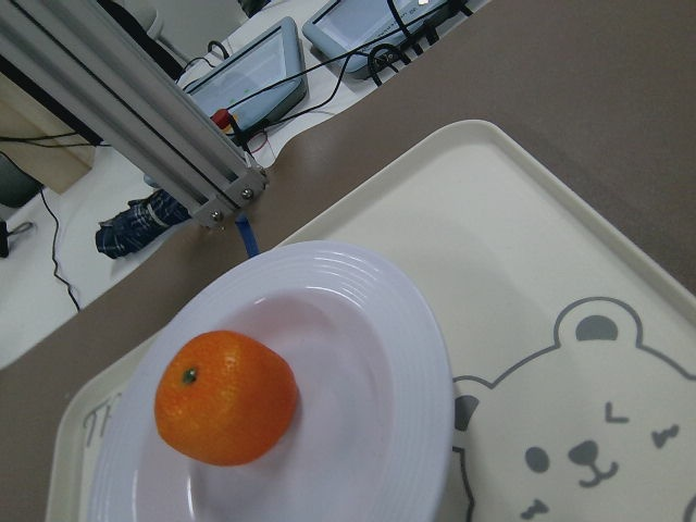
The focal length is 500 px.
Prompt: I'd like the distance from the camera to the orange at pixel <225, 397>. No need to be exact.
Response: I'd say 25 centimeters.

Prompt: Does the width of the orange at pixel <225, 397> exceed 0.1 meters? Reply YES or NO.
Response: NO

